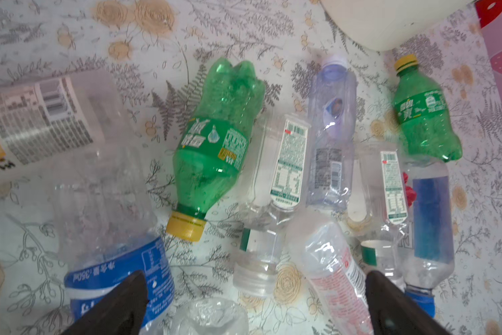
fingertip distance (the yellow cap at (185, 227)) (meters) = 0.106
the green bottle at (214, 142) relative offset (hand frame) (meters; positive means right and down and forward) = -0.034, -0.013, 0.109
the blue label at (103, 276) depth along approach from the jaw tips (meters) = 0.035
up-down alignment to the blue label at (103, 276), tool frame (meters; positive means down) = 0.039
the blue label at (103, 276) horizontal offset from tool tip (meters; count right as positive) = -0.096
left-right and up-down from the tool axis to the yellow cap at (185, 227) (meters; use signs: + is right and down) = -0.057, 0.043
